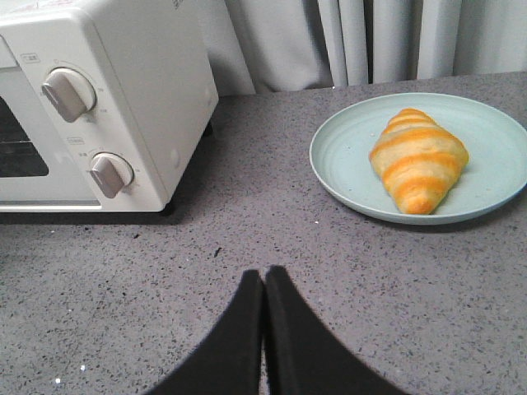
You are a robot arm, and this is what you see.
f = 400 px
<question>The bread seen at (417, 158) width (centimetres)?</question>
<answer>Something like 8 cm.</answer>
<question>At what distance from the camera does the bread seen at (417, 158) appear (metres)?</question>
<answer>About 0.34 m.</answer>
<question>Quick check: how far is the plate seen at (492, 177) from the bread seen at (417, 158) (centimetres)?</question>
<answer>That's roughly 8 cm.</answer>
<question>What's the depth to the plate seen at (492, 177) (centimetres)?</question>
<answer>Roughly 37 cm from the viewpoint.</answer>
